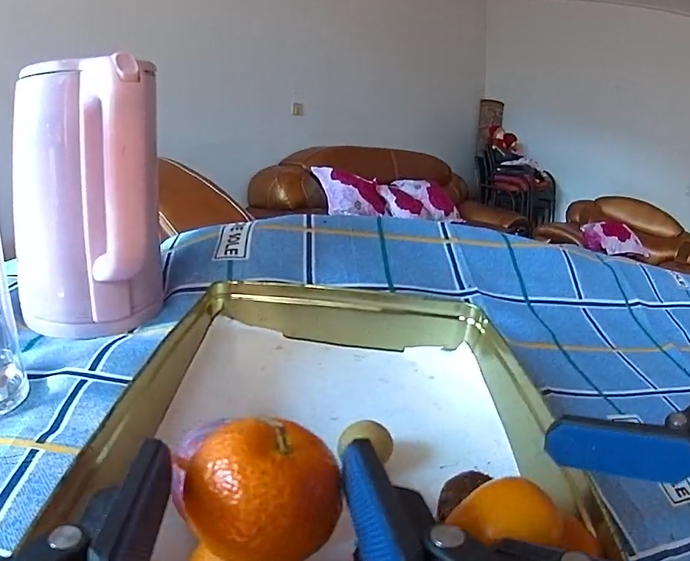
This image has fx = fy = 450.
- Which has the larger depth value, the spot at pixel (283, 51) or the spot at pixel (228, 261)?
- The spot at pixel (283, 51)
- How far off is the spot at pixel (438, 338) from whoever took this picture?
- Roughly 0.33 m
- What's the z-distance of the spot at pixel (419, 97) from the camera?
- Roughly 3.71 m
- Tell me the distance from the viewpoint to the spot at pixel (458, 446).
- Roughly 0.23 m
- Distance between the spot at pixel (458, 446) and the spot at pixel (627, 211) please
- Roughly 3.99 m
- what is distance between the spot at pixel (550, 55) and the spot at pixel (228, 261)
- Roughly 4.68 m
